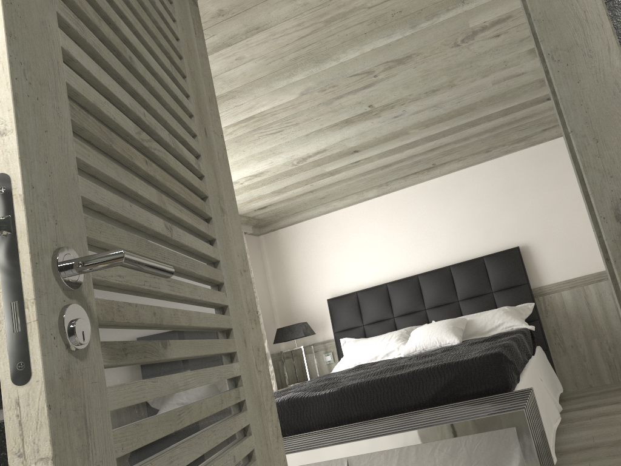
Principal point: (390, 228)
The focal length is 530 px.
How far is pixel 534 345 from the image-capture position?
16.1 ft

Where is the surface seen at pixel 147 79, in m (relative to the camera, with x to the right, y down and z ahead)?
(-0.58, -0.36, 1.26)

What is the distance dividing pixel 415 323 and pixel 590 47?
16.9 feet

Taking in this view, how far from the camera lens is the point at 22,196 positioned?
0.68 m

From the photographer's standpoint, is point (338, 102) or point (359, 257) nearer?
point (338, 102)

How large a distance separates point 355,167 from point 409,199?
112cm

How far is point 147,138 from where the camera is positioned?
117 centimetres

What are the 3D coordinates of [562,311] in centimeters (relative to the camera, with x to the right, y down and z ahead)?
(187, 90, 575)

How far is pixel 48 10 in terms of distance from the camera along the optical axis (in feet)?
2.81

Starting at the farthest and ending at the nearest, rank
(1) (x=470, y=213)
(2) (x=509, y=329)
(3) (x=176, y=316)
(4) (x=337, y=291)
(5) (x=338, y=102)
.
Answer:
(4) (x=337, y=291) > (1) (x=470, y=213) > (2) (x=509, y=329) > (5) (x=338, y=102) > (3) (x=176, y=316)

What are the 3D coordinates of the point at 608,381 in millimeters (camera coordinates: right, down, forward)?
(2281, 1596, 5534)

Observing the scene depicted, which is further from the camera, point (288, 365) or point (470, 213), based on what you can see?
point (288, 365)

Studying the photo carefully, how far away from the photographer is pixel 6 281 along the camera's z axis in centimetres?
65

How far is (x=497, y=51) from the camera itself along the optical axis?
151 inches

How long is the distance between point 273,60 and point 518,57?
6.10 feet

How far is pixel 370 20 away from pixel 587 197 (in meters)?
2.24

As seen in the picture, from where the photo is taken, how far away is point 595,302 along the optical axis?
223 inches

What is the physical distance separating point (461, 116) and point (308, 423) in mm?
2958

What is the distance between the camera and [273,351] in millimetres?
6623

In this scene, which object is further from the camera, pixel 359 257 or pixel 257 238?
pixel 257 238

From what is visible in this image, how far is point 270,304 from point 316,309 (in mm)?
649

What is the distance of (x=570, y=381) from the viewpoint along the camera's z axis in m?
5.65

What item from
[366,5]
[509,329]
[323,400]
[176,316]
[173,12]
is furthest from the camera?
[509,329]
